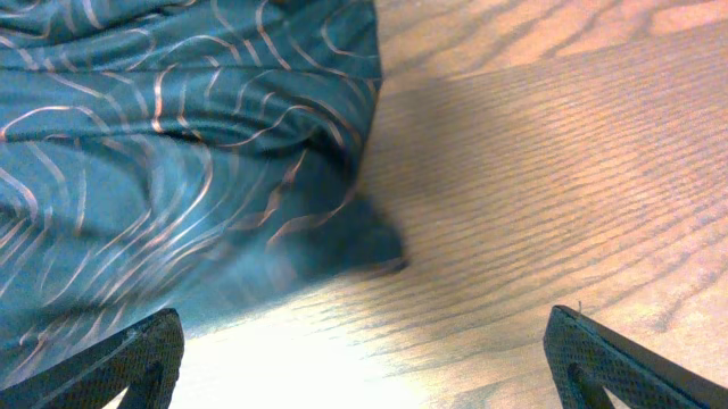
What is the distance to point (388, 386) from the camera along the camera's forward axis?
20.0 cm

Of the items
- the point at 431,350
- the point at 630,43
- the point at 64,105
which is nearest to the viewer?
the point at 431,350

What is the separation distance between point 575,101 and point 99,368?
10.63 inches

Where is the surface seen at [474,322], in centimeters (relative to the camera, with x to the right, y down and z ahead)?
(6.5, 6.8, 20.8)

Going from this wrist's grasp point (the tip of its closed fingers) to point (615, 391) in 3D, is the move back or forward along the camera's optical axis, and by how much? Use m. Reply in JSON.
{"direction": "back", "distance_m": 0.026}

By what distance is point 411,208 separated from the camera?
22.0cm

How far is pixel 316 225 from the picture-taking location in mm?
216

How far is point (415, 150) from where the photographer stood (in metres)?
0.23

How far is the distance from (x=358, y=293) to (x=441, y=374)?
0.207 ft

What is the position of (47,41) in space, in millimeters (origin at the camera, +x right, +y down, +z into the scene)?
(-200, -103, 234)

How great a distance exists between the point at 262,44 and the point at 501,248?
19.7 centimetres

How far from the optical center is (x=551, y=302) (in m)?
0.21

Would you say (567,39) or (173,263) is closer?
(173,263)

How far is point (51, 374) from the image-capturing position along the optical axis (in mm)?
62

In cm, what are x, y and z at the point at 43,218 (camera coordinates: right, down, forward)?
(-18.4, 0.9, 21.3)

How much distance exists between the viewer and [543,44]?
9.64 inches

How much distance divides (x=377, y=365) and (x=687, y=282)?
18.9 cm

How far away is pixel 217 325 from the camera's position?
0.670 feet

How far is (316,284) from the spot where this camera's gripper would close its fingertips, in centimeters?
11.8

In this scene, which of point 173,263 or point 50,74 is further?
point 50,74

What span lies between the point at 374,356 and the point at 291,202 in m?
0.10

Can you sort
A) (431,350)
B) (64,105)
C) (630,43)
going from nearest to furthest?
(431,350)
(64,105)
(630,43)

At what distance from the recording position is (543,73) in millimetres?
241

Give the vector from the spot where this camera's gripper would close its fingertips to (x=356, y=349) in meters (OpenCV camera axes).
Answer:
(-0.002, 0.046, 0.109)

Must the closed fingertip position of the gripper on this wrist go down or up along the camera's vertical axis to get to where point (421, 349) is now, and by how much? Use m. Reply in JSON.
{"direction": "down", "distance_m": 0.047}

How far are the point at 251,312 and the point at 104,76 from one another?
0.577 feet

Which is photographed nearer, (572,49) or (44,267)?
(44,267)
